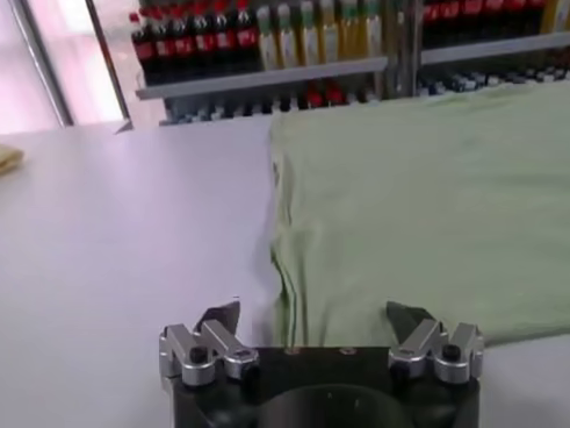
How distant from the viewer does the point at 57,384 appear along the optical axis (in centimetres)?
22.4

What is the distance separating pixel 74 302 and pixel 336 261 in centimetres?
19.7

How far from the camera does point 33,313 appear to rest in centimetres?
27.9

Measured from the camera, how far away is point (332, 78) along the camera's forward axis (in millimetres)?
1535

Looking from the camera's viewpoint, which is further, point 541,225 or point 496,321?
point 541,225

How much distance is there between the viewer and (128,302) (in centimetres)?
27.7

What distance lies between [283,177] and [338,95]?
1.086 meters

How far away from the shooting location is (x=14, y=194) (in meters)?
0.467

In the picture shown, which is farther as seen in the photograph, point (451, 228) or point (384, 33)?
point (384, 33)

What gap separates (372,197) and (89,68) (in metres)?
2.173

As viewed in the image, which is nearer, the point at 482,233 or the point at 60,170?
the point at 482,233

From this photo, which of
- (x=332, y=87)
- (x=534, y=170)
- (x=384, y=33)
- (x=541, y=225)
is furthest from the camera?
(x=332, y=87)

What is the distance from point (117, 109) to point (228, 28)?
113.5 centimetres

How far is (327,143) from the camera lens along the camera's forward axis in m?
0.481

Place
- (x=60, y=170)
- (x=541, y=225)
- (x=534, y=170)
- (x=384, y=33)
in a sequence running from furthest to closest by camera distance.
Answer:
(x=384, y=33), (x=60, y=170), (x=534, y=170), (x=541, y=225)

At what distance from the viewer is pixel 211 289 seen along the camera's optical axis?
27.9 centimetres

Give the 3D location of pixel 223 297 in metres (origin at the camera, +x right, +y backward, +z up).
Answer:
(-0.043, -0.270, -0.059)

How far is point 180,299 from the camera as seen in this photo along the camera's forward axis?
0.274 m

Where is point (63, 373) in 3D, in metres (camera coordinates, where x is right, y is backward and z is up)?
(-0.134, -0.230, -0.096)

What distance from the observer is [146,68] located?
1360 mm

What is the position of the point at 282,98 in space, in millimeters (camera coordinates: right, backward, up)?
(-9, -1572, 470)

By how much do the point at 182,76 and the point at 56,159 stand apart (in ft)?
2.953

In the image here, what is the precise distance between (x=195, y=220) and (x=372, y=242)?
0.167 m
